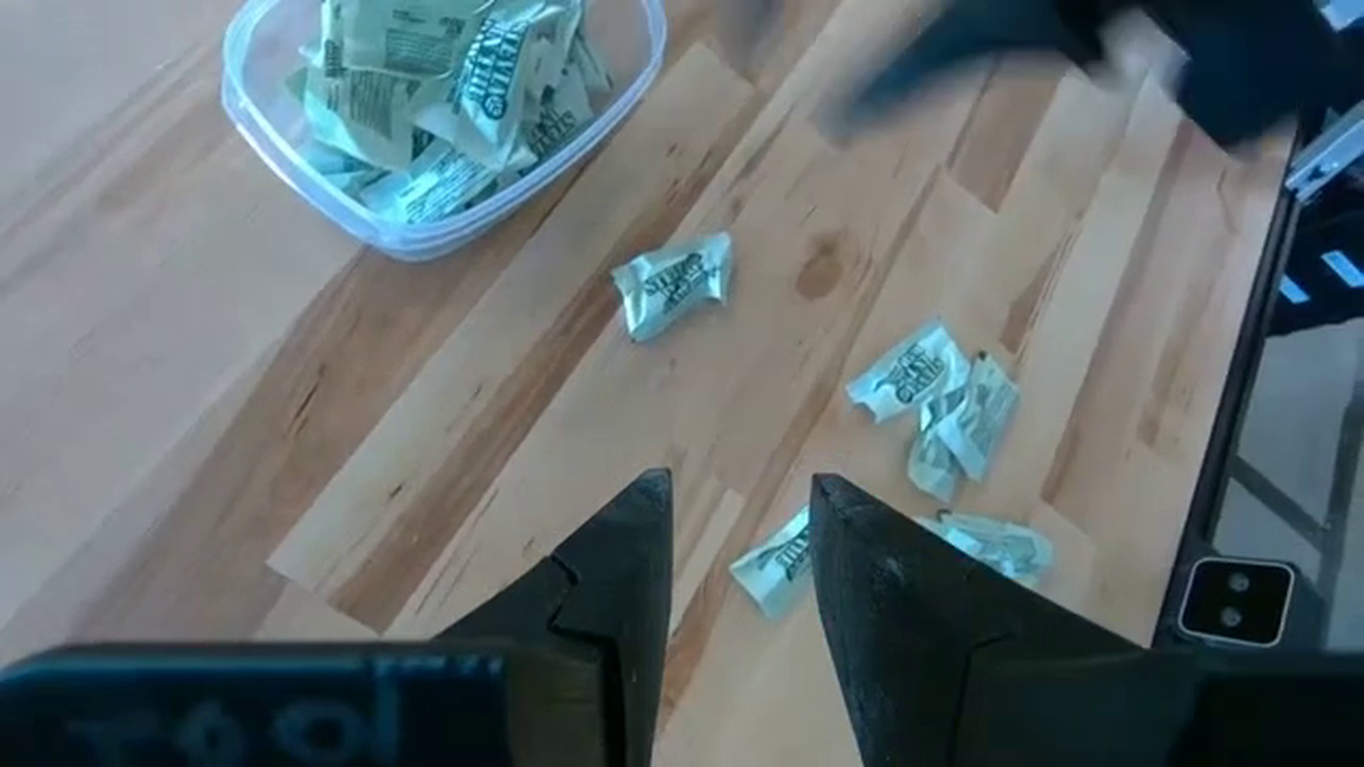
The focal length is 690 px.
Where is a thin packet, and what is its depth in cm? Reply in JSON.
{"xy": [670, 278], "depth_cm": 28.7}
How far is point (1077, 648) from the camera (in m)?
0.057
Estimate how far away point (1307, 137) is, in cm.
49.2
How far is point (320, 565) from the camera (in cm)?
22.5
